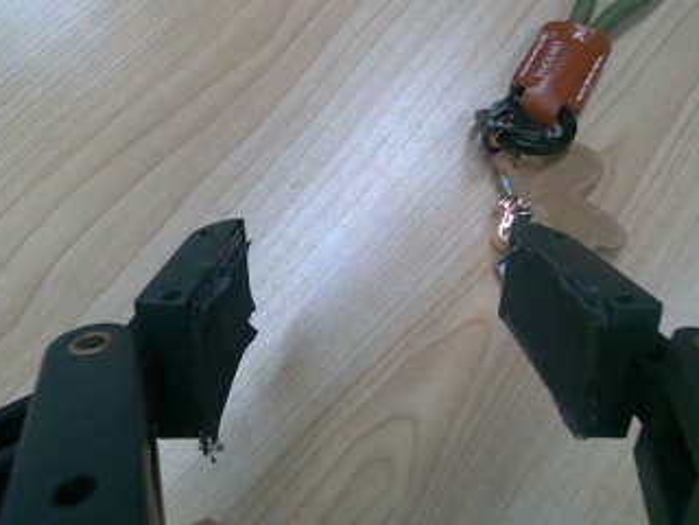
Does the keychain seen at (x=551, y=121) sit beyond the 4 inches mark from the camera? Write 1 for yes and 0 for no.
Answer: 1
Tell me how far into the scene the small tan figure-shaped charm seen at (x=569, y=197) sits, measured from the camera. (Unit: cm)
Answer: 16.1 centimeters, roughly.
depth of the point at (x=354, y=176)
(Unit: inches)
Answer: Estimated at 6.5 inches.
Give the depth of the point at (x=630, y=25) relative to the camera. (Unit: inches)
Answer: Estimated at 7.4 inches.
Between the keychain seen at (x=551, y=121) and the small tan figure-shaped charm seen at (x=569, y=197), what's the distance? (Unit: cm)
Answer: About 2.7 centimeters, straight-line.
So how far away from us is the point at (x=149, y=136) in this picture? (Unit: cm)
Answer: Somewhere near 16.9 centimeters.
